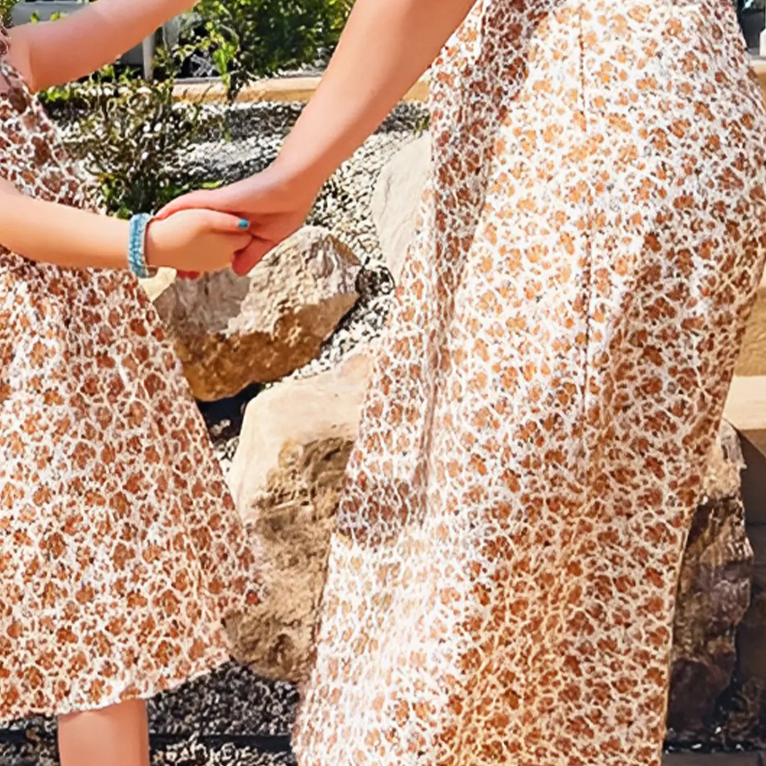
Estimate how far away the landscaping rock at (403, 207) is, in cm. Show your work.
Opposite edges: (426, 134), (394, 278)
Actual size ≈ 40.3 cm
Apparent size = √((426 - 394)² + (278 - 134)²) = 148 px
Focal length ≈ 1510 px
Depth = focal length × actual size / apparent size = 1510 × 40.3 / 148 = 411.2 cm
